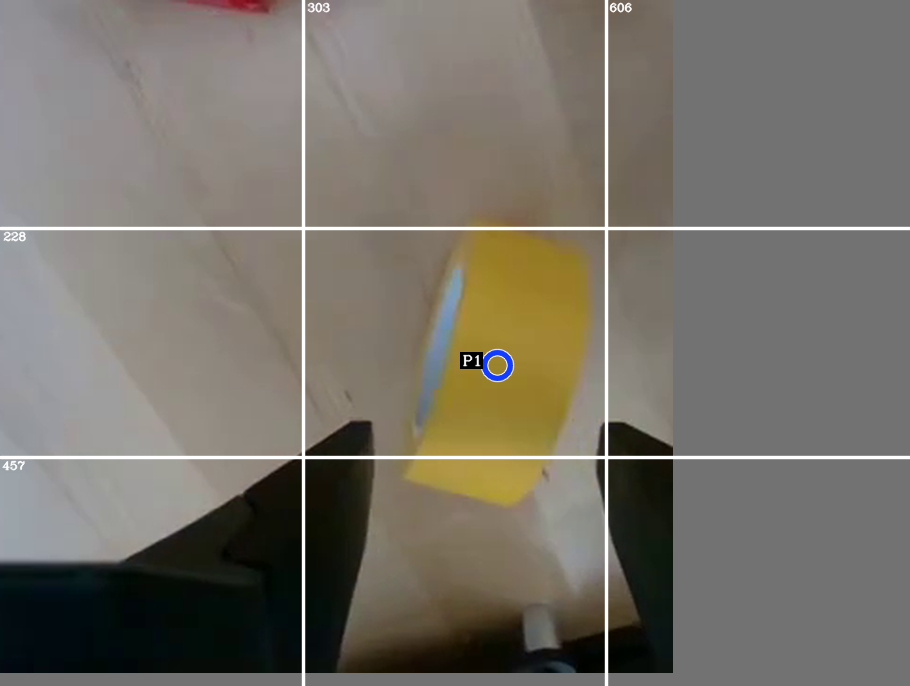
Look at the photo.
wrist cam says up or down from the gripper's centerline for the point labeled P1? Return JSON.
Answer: {"value": "up"}
